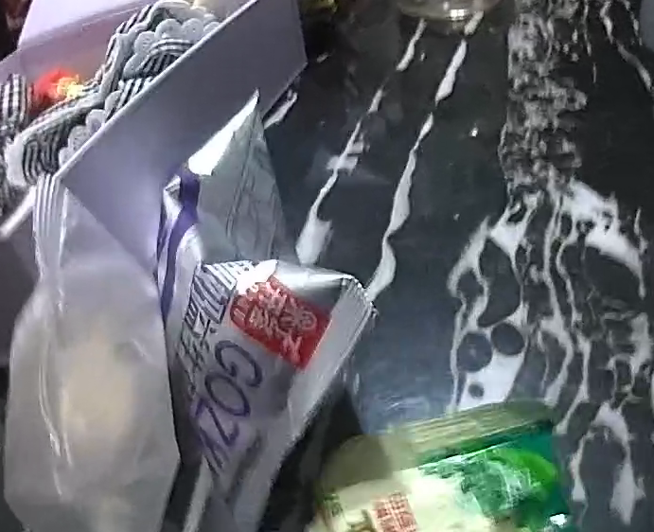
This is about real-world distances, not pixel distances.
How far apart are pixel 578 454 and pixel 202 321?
0.09 m

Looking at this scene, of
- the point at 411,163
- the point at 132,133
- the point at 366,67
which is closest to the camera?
the point at 132,133

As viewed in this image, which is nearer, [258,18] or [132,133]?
[132,133]

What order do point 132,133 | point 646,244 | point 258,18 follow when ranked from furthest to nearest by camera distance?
point 258,18 > point 132,133 > point 646,244

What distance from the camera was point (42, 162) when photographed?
26.1cm

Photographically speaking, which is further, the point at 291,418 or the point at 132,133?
the point at 132,133

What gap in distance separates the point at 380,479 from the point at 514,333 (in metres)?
0.06

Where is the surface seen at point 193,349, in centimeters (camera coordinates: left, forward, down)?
(3.1, 13.2, 1.8)

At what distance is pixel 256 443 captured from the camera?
12.5 centimetres

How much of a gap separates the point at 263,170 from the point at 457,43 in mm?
202

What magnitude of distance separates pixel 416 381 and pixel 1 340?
150mm

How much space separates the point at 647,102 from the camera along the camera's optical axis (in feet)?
0.80

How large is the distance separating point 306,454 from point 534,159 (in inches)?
5.74

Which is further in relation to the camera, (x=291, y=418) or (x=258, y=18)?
(x=258, y=18)

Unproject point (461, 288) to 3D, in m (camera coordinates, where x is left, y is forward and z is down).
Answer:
(-0.040, 0.173, 0.007)

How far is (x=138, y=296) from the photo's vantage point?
0.14m

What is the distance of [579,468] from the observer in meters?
0.12

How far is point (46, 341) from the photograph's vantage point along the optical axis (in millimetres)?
113

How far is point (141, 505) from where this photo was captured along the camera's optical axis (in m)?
0.12

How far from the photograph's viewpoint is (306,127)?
0.27 m

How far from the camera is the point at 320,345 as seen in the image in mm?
114

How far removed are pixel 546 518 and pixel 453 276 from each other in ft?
0.30

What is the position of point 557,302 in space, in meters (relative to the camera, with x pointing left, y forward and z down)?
(-0.067, 0.161, 0.010)
